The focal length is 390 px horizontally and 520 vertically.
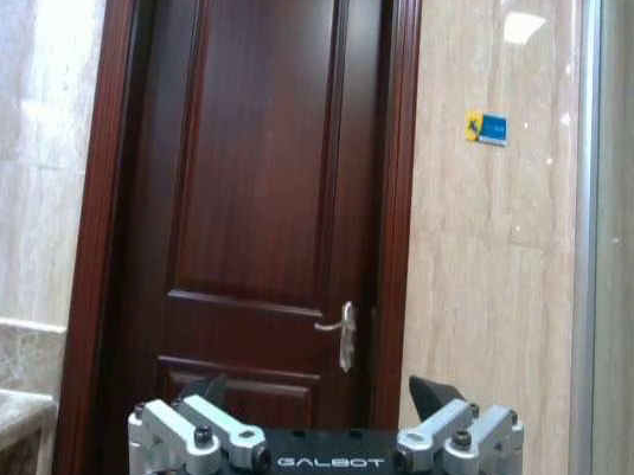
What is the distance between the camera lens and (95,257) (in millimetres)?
894

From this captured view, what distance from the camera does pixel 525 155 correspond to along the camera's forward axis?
114.2cm

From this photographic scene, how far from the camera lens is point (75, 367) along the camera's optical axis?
2.833 feet

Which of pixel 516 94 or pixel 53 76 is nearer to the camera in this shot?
pixel 53 76

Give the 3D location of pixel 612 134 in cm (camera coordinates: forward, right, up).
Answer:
(117.1, 86.3, 22.5)

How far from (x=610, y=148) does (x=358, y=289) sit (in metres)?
0.799

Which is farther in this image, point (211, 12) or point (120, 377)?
point (211, 12)

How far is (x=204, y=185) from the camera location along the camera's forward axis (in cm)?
107.4

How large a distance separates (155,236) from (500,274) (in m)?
0.959

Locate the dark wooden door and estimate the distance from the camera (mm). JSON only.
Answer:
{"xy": [260, 206], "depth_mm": 1096}

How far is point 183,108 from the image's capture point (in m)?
1.083

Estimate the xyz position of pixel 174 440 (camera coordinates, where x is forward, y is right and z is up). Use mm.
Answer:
(170, -65, -70)

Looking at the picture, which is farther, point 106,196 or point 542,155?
point 542,155

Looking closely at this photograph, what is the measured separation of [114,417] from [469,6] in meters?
1.319

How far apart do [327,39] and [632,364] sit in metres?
1.118

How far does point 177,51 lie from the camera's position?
1094 mm

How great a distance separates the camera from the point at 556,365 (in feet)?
3.581

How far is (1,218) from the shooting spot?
0.931m
